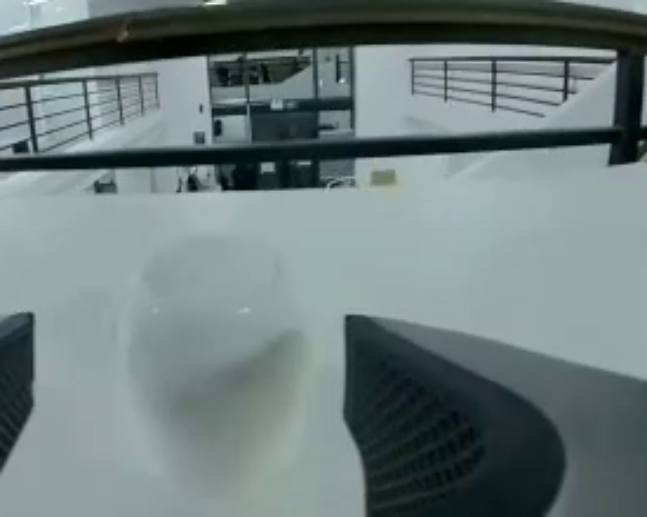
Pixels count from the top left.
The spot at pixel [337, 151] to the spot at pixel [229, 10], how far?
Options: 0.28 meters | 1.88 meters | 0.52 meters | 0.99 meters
0.28 meters
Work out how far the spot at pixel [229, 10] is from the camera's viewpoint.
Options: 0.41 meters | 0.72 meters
0.41 meters
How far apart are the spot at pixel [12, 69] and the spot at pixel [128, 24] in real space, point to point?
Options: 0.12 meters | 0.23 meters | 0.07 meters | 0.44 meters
0.23 meters
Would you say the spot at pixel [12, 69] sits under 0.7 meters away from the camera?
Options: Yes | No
Yes
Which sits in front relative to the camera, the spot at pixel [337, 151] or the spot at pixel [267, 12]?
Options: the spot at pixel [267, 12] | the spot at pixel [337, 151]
the spot at pixel [267, 12]
